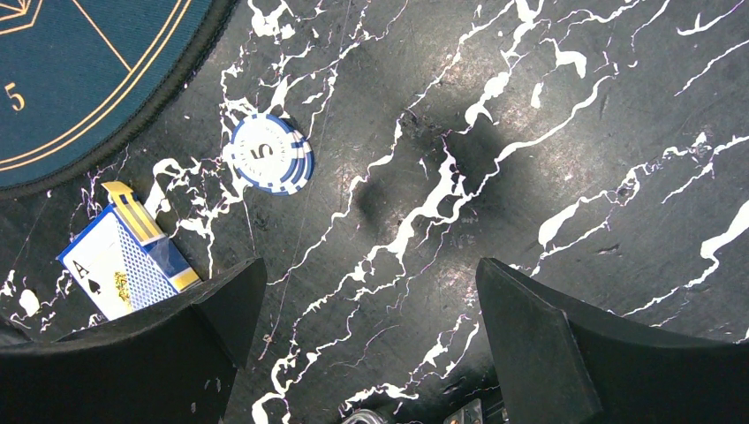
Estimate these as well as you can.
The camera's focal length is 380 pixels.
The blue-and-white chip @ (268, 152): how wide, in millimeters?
49 mm.
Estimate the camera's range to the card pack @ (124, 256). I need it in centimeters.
23.6 cm.
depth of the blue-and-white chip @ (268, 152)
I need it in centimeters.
20.8 cm.
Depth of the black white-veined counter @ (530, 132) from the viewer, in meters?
0.185 m.
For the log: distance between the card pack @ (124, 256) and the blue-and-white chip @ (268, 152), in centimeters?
11.7 cm.
